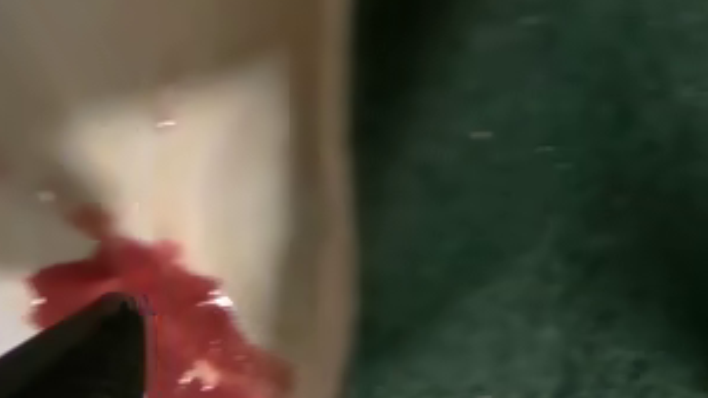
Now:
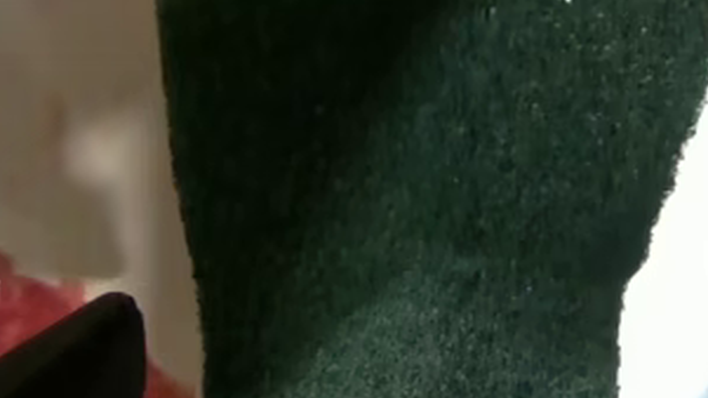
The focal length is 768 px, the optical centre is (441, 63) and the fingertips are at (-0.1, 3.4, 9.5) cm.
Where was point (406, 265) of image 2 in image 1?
[540, 241]
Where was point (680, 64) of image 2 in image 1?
out of view
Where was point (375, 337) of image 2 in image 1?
[503, 312]
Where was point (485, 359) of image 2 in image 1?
[604, 336]
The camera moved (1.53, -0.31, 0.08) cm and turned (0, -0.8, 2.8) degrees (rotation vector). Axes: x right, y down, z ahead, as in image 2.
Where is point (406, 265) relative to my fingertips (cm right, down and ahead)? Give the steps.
Same point in image 1: (540, 241)
Lens distortion: small
With the camera's turn undone = (540, 241) rotated by (0, 0.8, -2.8) degrees = (560, 236)
Parallax in x = 560 - 406 = 154 px
Pixels from centre = 560 - 441 = 119 px
Depth = (focal length * move right - pixels from centre * move ahead) / parallax = (768 * 1.53 - 119 * 0.08) / 154 = (1175.04 - 9.52) / 154 = 1165.52 / 154 = 7.6 cm
Right of the camera = (x - centre x) * depth / focal length = (406 - 441) * 7.6 / 768 = -0.3 cm
Down from the camera = (y - centre y) * depth / focal length = (265 - 63) * 7.6 / 768 = 2.0 cm
Offset = (right, down, depth) - fingertips = (-0.3, 2.0, 7.6) - (-0.1, 3.4, 9.5) = (-0.2, -1.4, -1.9) cm
Between the fingers? no
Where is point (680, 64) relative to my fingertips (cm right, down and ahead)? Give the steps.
Same point in image 1: out of view, so can't triangulate
Depth: about 7.5 cm
Right of the camera = (x - centre x) * depth / focal length = (680 - 441) * 7.5 / 768 = 2.3 cm
Down from the camera = (y - centre y) * depth / focal length = (64 - 63) * 7.5 / 768 = 0.0 cm
Offset = (right, down, depth) - fingertips = (2.3, 0.0, 7.5) - (-0.1, 3.4, 9.5) = (2.4, -3.4, -2.0) cm
Between the fingers? no
